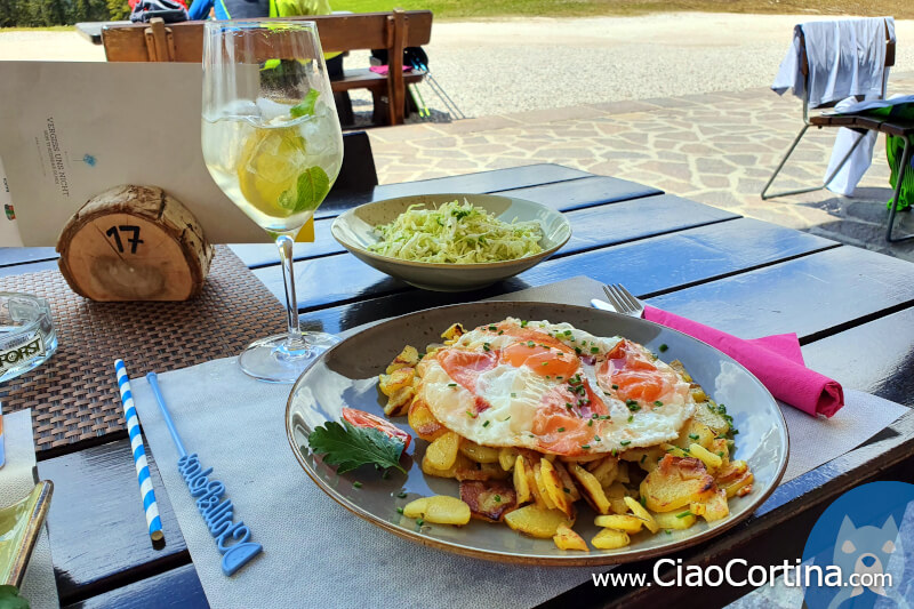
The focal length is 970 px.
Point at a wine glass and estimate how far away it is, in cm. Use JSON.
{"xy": [273, 153], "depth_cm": 58.7}
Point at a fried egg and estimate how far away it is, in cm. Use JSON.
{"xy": [553, 391], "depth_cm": 49.2}
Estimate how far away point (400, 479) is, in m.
0.478
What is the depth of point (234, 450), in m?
0.523
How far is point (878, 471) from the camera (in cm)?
51.9
